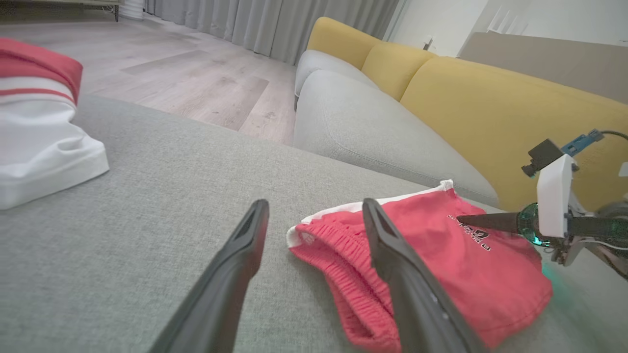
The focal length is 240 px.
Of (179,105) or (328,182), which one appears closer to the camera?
(328,182)

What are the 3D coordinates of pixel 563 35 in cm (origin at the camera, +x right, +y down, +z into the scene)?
(136.0, -83.7, 121.3)

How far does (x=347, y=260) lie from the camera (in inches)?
6.05

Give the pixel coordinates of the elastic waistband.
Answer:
[338, 265]

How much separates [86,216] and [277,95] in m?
1.881

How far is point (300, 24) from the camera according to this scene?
310.8cm

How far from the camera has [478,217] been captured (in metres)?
0.286

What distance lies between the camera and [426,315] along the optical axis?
0.059m

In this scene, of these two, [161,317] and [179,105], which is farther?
[179,105]

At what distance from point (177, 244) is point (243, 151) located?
0.158 meters

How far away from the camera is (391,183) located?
0.367 meters

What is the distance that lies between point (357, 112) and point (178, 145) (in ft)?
1.967

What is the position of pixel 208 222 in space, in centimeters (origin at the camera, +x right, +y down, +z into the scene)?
(-8.1, 2.7, 18.4)

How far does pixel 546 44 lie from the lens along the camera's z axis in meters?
1.020

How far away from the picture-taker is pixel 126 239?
15.2 centimetres

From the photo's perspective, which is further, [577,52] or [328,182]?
[577,52]

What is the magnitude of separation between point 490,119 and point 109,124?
1054 mm

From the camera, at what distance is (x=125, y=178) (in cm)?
19.3
